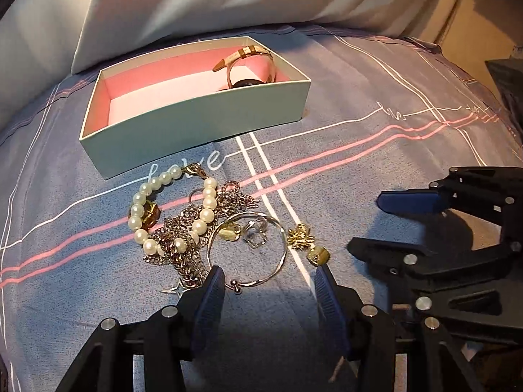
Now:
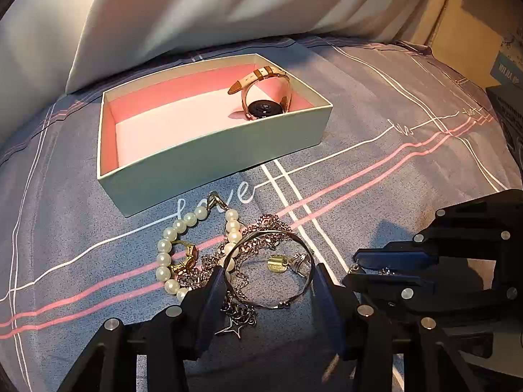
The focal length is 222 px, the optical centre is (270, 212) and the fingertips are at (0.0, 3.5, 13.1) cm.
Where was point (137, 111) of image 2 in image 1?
[131, 88]
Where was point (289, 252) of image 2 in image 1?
[245, 220]
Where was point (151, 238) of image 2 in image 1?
[122, 197]
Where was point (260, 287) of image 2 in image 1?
[214, 252]
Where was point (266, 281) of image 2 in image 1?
[220, 246]
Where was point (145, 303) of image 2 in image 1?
[106, 255]
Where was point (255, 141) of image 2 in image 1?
[228, 110]
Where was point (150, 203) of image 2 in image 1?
[127, 167]
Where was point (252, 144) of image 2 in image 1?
[226, 114]
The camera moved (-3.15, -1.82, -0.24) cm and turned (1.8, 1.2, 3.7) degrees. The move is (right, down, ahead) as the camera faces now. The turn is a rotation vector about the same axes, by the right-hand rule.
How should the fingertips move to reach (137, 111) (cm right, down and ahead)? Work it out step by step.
Match in image 1: (131, 88)
Lens distortion: too large to triangulate
Depth by eye: about 21.4 cm
Right of the camera: about -16.3 cm
Down from the camera: about -12.3 cm
Offset = (right, down, depth) - fingertips = (-16.3, -12.3, 21.4) - (0.0, 3.5, 13.1) = (-16.3, -15.8, 8.3) cm
Between the fingers? no
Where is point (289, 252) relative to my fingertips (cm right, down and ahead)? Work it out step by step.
Match in image 1: (245, 220)
Lens distortion: small
With the camera's turn undone = (245, 220) rotated by (-1.8, -1.2, -3.7) degrees = (241, 229)
Parallax in x = 241 - 289 = -48 px
Pixels from centre = 241 - 270 = -29 px
Depth = (focal length * move right - pixels from centre * move ahead) / parallax = (222 * (-3.15) - (-29) * (-0.24)) / (-48) = (-699.3 - 6.96) / (-48) = -706.26 / (-48) = 14.7 cm
Right of the camera = (x - centre x) * depth / focal length = (289 - 270) * 14.7 / 222 = 1.3 cm
Down from the camera = (y - centre y) * depth / focal length = (252 - 212) * 14.7 / 222 = 2.6 cm
Offset = (right, down, depth) - fingertips = (1.3, 2.6, 14.7) - (0.0, 3.5, 13.1) = (1.3, -0.9, 1.6) cm
Between the fingers? no
